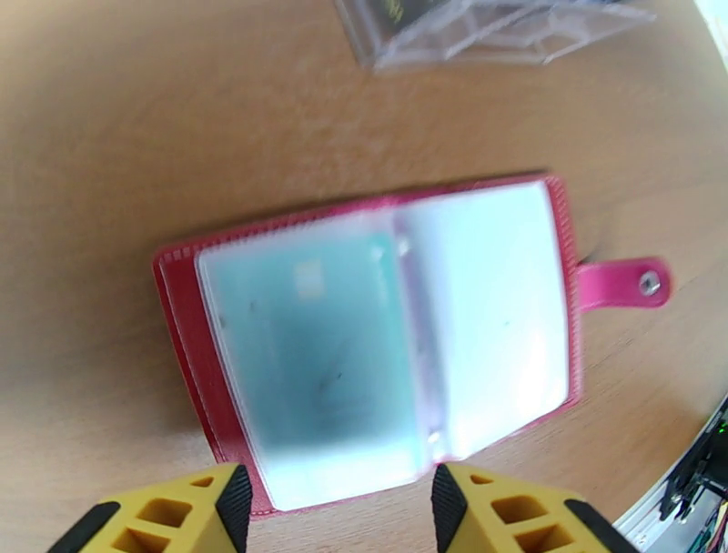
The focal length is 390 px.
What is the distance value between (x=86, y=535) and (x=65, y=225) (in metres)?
0.100

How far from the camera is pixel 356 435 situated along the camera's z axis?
0.393 feet

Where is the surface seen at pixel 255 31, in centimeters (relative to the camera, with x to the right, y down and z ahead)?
(-3.3, -9.0, 10.9)

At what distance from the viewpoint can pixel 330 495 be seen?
4.79 inches

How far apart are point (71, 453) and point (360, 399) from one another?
118 mm

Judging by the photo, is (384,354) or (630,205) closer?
(384,354)

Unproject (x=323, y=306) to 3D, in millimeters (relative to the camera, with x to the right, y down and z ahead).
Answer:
(-7, 6, 114)

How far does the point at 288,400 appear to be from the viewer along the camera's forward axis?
115 mm

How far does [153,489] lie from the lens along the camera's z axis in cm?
7.0

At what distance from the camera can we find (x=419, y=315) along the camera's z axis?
0.124 meters

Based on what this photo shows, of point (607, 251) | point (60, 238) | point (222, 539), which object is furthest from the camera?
point (607, 251)

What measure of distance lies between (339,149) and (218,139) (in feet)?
0.131

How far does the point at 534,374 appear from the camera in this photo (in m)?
0.139

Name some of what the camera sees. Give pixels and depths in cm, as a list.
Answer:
- card holder (382,337): 12.0 cm
- teal credit card (309,364): 11.5 cm

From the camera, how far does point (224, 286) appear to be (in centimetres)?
10.9

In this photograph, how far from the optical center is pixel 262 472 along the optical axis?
116mm

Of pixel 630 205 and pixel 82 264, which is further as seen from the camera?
pixel 630 205

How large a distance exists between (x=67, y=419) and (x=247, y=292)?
0.091 meters
